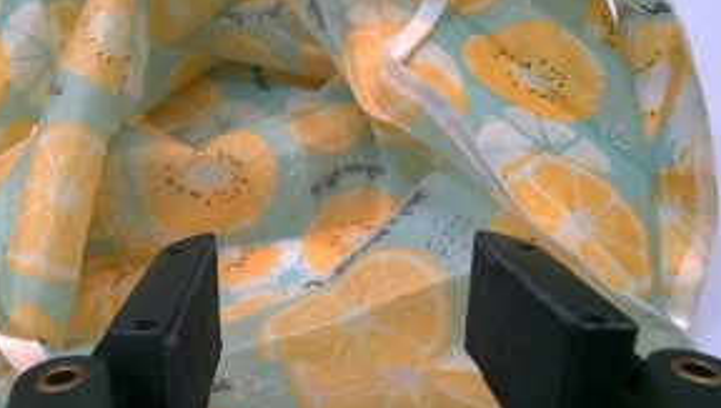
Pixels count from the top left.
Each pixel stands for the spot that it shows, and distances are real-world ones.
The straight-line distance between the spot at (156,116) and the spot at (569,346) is 24.2 cm.
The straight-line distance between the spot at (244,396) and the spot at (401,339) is 4.8 cm.
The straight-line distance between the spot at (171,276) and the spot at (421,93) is 11.0 cm.
